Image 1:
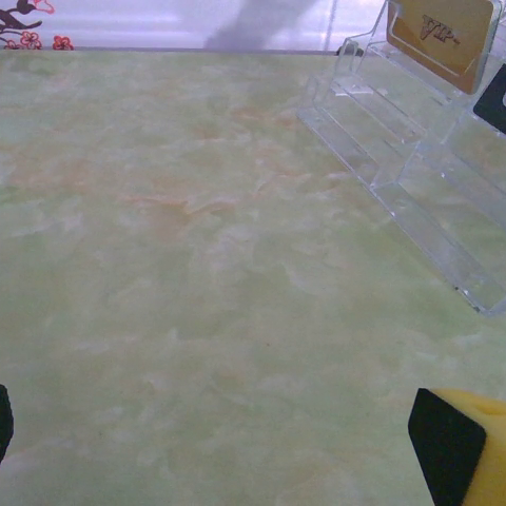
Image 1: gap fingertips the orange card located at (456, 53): 0.26m
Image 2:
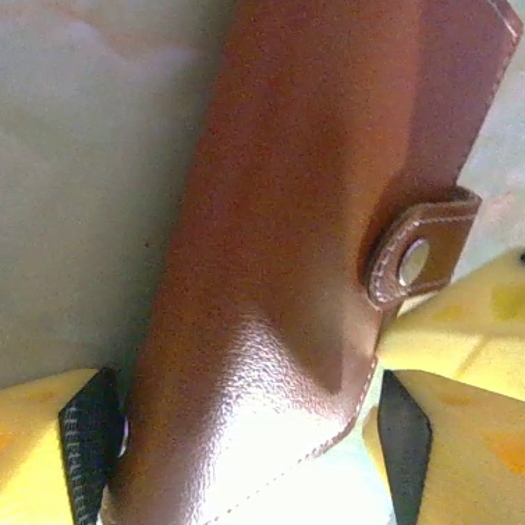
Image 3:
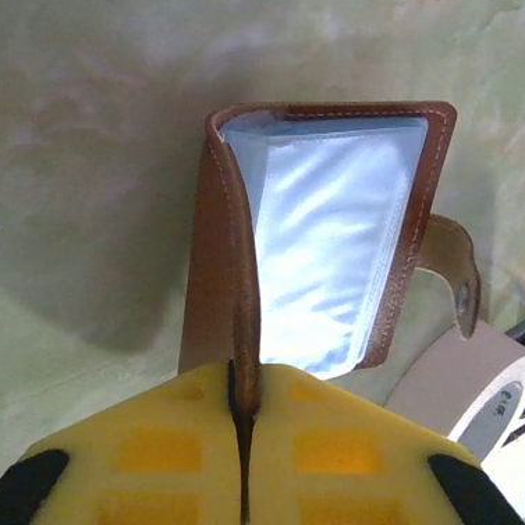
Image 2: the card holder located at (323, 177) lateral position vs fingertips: 0.01m to the right
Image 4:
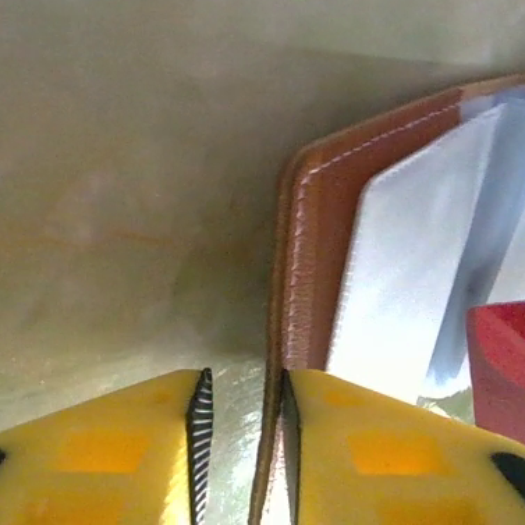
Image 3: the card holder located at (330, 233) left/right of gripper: right
